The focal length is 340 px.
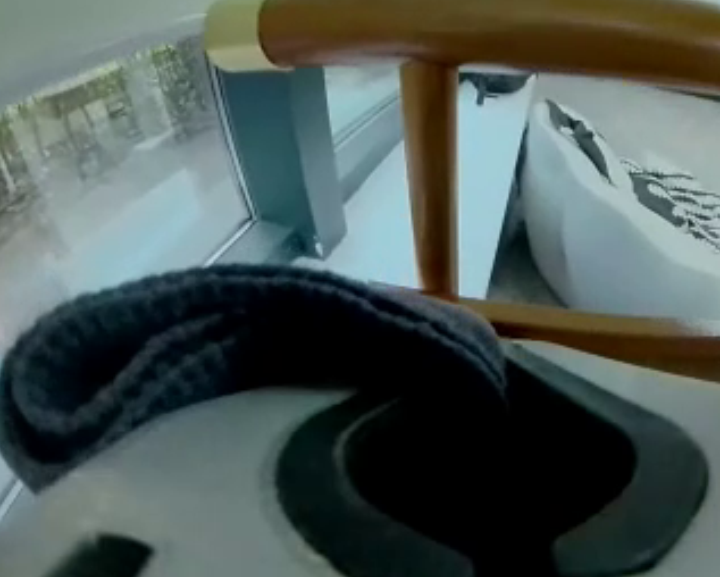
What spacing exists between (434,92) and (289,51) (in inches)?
2.07

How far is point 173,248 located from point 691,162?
7.012 feet

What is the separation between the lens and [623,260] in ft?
1.917

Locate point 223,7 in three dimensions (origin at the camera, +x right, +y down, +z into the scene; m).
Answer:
(-0.059, -0.096, 0.103)

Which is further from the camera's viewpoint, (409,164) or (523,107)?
(523,107)

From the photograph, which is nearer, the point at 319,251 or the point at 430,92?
the point at 430,92

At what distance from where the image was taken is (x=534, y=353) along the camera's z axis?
9.8cm

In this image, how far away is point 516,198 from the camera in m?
0.848

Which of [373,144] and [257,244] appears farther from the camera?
[373,144]

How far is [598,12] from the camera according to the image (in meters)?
0.054

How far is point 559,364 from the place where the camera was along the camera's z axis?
0.090 m

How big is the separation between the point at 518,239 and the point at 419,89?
101.9 cm

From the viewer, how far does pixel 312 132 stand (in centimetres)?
43.2

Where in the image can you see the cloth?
[219, 335]

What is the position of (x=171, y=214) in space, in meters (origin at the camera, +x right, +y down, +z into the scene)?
(-0.266, -0.087, 0.481)

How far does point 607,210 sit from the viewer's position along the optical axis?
22.61 inches

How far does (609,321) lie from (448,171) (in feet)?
0.318

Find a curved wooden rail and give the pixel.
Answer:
(616, 26)

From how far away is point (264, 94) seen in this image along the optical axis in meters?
0.385
